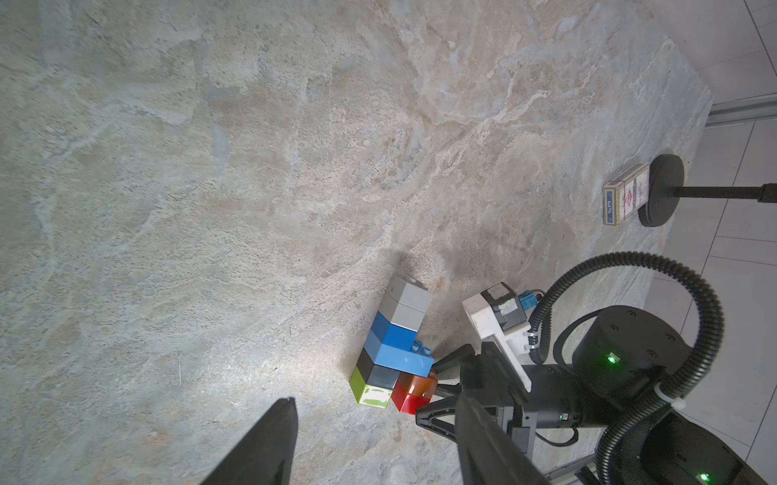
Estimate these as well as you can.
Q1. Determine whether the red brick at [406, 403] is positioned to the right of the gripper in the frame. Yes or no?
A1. Yes

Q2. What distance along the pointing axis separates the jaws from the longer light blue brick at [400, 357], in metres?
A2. Something like 0.126 metres.

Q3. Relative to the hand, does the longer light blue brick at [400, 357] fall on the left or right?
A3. Should be right.

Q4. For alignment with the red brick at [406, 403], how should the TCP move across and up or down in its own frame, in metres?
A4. To center the red brick at [406, 403] on the tool axis, the gripper moves 0.028 metres right and 0.152 metres down.

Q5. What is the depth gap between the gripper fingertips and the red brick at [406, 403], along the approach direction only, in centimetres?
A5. Close to 11.3 centimetres.

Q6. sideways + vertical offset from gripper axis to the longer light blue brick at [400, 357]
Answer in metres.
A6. It's 0.021 metres right and 0.109 metres down in the gripper's frame.

